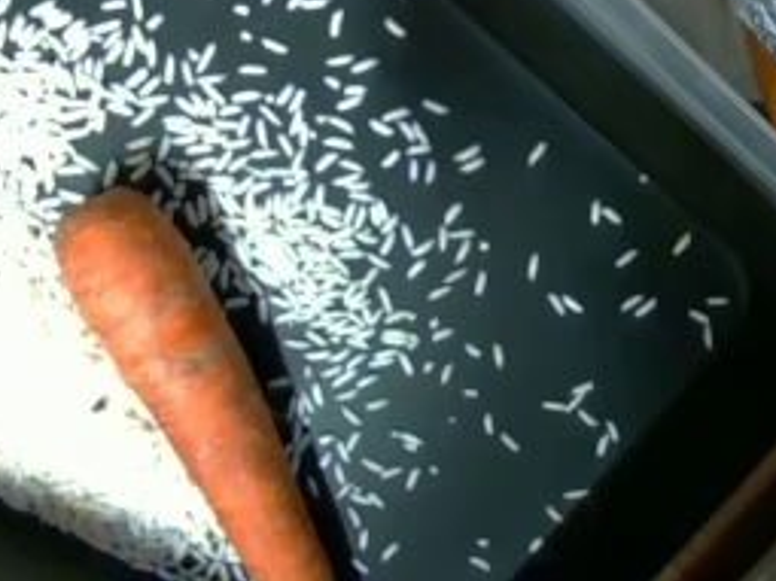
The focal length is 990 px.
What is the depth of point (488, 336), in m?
0.26
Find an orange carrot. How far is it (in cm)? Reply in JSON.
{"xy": [132, 275], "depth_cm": 21.8}
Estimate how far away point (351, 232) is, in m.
0.25
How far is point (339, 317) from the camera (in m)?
0.26
